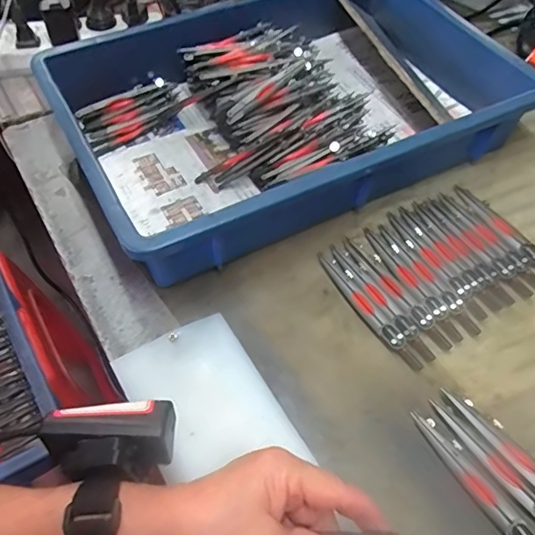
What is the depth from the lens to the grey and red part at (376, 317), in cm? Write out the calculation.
Edge pixels: (322, 253), (418, 370)
True size across the line of sight ~ 12.4 cm
Size in the image = sqrt((418 - 322)**2 + (370 - 253)**2) = 151 px
Focal length ~ 500 px
Depth = focal length * true size / size in the image = 500 * 12.4 / 151 = 41.1 cm
